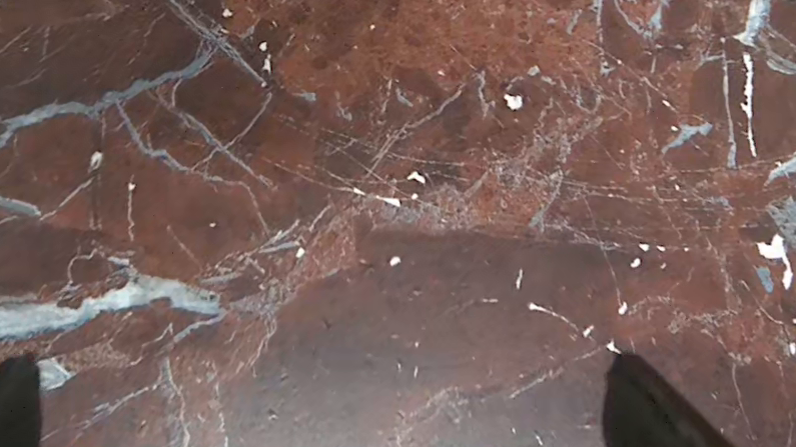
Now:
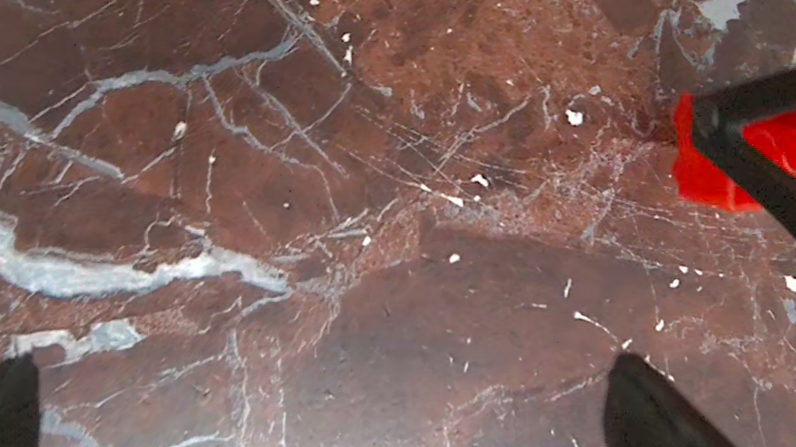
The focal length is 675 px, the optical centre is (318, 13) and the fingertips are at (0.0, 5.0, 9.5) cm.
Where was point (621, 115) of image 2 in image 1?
[564, 93]
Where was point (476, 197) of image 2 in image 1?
[413, 195]
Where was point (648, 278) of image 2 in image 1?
[606, 260]
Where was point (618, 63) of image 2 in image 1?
[556, 40]
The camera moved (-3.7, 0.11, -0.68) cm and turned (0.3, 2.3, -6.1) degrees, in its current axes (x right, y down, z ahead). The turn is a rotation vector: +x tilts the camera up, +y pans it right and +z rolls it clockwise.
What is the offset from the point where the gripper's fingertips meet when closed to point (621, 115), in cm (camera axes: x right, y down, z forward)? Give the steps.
Same point in image 1: (564, 93)
Lens distortion: small
Corrected for the turn = (564, 93) rotated by (-0.3, -2.3, 6.1) degrees = (524, 119)
Disparity in x = 524 - 621 = -97 px
Pixels from centre = 524 - 318 = 206 px
Depth = (focal length * move right - pixels from centre * move ahead) / disparity = (675 * (-3.7) - 206 * (-0.68)) / (-97) = (-2497.5 - (-140.08)) / (-97) = -2357.42 / (-97) = 24.3 cm
Right of the camera ≈ 10.9 cm
Down from the camera ≈ 3.5 cm
From the fingertips = (right, down, depth) - fingertips = (10.9, 3.5, 24.3) - (0.0, 5.0, 9.5) = (10.9, -1.5, 14.8) cm
Between the fingers? no
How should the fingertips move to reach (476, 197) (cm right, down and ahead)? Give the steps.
Same point in image 1: (413, 195)
Lens distortion: small
Corrected for the turn = (413, 195) rotated by (-0.3, -2.3, 6.1) degrees = (366, 206)
Disparity in x = 366 - 476 = -110 px
Pixels from centre = 366 - 318 = 48 px
Depth = (focal length * move right - pixels from centre * move ahead) / disparity = (675 * (-3.7) - 48 * (-0.68)) / (-110) = (-2497.5 - (-32.64)) / (-110) = -2464.86 / (-110) = 22.4 cm
Right of the camera ≈ 5.2 cm
Down from the camera ≈ 5.8 cm
From the fingertips = (right, down, depth) - fingertips = (5.2, 5.8, 22.4) - (0.0, 5.0, 9.5) = (5.2, 0.8, 12.9) cm
Between the fingers? no
